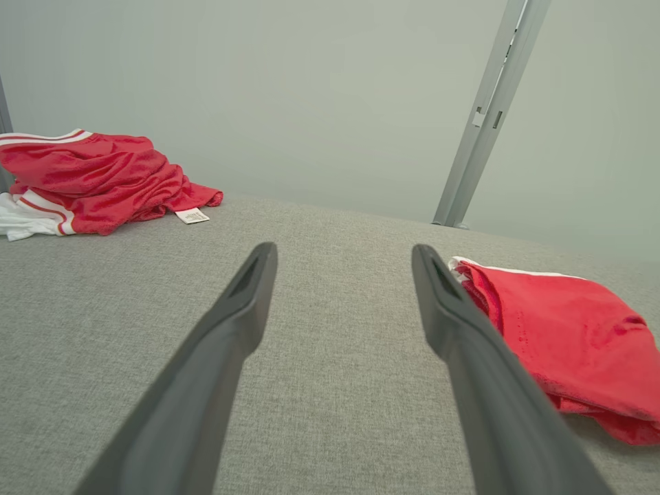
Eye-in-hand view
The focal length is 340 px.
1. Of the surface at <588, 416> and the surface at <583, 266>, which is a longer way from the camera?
the surface at <583, 266>
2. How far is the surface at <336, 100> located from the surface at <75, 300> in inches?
22.3 inches
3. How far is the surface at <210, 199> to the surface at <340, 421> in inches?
11.9 inches
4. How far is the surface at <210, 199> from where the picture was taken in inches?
16.1 inches
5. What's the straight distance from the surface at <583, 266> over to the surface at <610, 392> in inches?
11.6 inches
